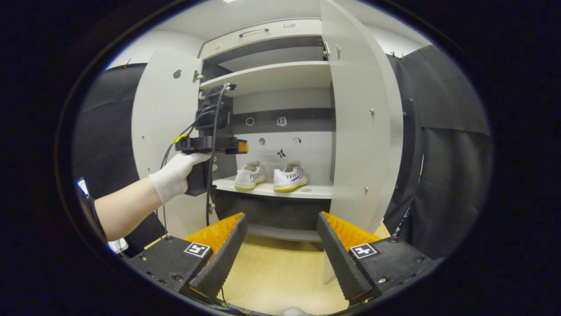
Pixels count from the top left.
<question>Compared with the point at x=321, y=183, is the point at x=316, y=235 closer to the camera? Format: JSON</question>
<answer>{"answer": true}</answer>
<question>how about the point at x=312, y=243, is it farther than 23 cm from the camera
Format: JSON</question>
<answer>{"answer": true}</answer>
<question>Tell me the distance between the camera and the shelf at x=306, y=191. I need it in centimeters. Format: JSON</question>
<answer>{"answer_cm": 43.5}</answer>
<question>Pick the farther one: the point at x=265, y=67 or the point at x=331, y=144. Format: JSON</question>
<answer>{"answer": "point at x=331, y=144"}</answer>
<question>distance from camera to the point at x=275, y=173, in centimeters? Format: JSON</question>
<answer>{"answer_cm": 45.5}</answer>
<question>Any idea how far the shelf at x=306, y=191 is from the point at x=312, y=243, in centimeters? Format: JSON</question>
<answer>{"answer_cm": 33.2}</answer>
